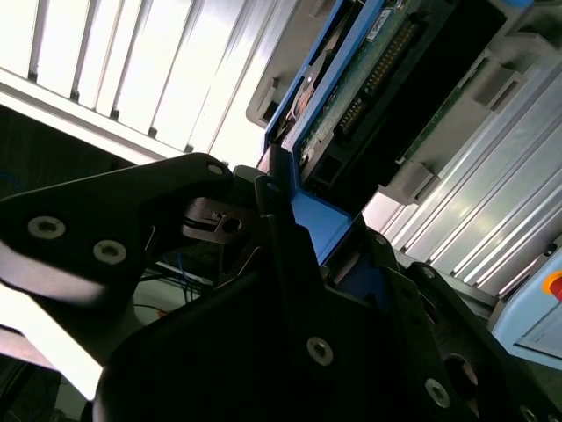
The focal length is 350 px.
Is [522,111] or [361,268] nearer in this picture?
[361,268]

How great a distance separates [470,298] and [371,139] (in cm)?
43.6

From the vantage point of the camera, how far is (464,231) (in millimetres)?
409

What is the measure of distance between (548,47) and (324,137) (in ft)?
0.850

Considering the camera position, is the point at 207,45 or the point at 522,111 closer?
the point at 207,45

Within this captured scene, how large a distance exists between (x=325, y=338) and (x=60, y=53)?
369 mm

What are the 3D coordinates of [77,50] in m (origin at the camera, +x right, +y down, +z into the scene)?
(-0.186, -0.146, 0.316)

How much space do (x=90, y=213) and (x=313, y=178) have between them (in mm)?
75

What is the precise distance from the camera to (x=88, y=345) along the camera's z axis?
6.3 cm

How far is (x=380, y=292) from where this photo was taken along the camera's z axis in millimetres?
96

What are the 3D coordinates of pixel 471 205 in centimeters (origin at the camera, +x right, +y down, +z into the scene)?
(21.7, -0.4, 39.1)

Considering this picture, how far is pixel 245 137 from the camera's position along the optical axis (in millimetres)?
356

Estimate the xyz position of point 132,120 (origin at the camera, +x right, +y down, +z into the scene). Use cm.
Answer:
(-14.9, -8.9, 34.9)

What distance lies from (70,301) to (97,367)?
0.044 feet

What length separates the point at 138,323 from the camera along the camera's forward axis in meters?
0.071

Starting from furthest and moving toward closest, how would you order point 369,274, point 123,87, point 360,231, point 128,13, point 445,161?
point 445,161 > point 123,87 > point 128,13 > point 360,231 > point 369,274

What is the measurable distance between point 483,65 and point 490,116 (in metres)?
0.060

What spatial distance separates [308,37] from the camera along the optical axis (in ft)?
0.990

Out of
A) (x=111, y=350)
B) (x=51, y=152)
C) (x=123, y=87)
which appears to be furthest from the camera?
(x=51, y=152)

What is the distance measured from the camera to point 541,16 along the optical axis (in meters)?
0.281

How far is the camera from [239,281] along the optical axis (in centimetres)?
8.1

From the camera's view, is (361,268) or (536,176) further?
(536,176)

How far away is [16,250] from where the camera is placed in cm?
6.1
